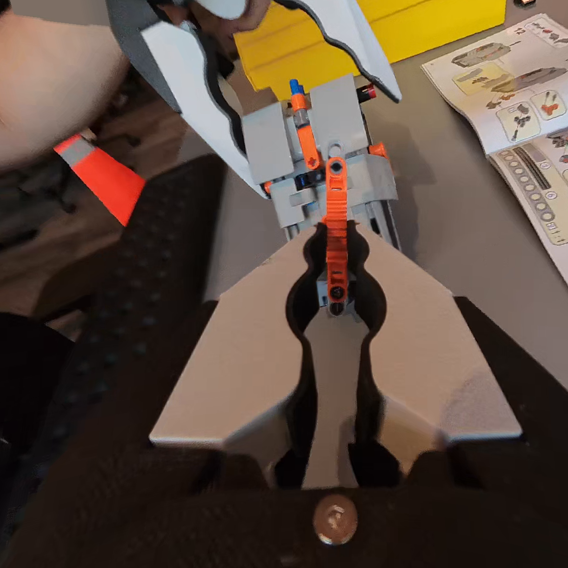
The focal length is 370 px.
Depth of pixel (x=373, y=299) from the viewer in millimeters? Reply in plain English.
Its depth is about 97 mm.
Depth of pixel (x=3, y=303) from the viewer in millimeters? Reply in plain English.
Its depth is about 2078 mm.
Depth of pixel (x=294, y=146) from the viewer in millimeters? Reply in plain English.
Its depth is about 195 mm.
